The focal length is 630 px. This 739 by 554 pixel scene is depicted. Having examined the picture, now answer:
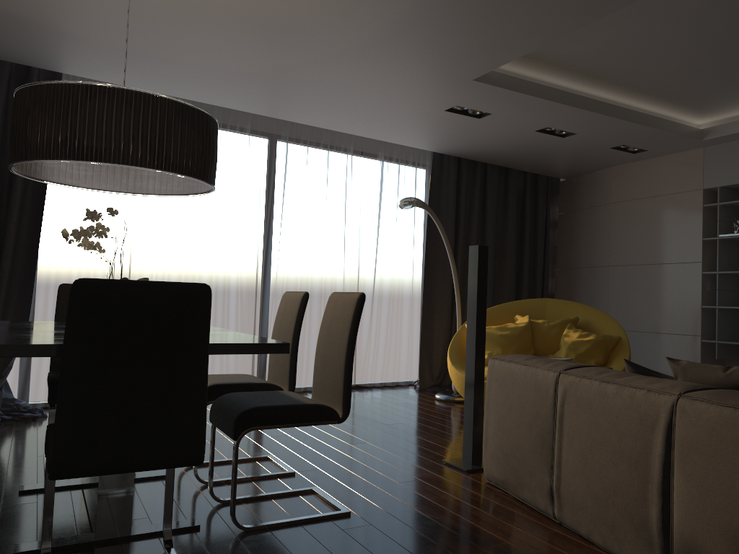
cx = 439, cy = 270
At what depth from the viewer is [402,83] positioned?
4.58 meters

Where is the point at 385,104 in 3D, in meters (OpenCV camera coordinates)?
(-0.43, -1.33, 5.08)

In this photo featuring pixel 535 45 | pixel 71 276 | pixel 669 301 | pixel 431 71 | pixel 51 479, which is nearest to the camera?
pixel 51 479

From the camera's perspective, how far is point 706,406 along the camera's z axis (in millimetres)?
1960

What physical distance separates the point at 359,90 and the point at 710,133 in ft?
10.6

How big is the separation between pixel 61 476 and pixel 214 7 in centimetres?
265

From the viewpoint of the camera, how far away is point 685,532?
1.98 m

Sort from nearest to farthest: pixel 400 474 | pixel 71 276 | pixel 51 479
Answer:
pixel 51 479 → pixel 400 474 → pixel 71 276

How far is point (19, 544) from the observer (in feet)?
7.43

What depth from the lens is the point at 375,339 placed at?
672 centimetres

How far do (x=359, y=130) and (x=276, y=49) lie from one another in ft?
6.17

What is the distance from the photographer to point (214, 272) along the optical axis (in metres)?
5.72

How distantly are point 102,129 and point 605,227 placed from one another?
562 centimetres

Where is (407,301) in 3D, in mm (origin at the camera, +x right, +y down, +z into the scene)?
(-352, 343, 6987)

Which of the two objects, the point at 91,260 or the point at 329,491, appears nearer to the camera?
the point at 329,491

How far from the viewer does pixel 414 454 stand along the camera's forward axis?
3877 millimetres

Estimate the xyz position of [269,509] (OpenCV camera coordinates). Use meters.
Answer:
(-0.74, 1.05, 2.78)

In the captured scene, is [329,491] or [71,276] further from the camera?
[71,276]

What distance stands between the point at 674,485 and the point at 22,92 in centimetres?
279

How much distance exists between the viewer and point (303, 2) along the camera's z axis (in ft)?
11.1

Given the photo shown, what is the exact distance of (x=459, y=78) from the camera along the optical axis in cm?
445

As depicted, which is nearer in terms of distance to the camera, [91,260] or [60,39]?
[60,39]

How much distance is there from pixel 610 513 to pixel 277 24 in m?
3.09
